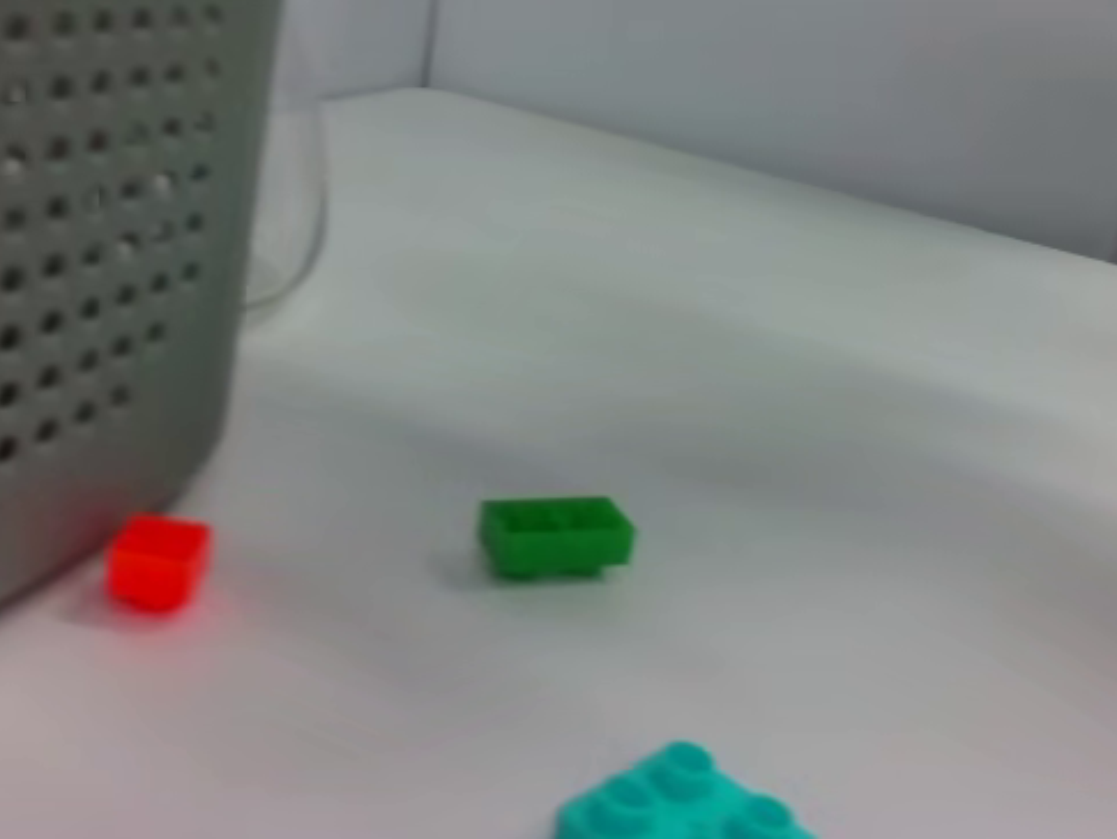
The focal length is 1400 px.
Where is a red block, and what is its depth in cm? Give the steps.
Position in the image: (157, 565)
Opposite edges: (149, 615), (163, 516)
Size in the image = sqrt((163 - 149)^2 + (615 - 516)^2) = 100 px
True size: about 1.9 cm
Distance = focal length * true size / size in the image = 1400 * 1.9 / 100 = 26.6 cm
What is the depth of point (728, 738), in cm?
26.3
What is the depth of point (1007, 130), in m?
0.729
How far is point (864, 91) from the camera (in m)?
0.751
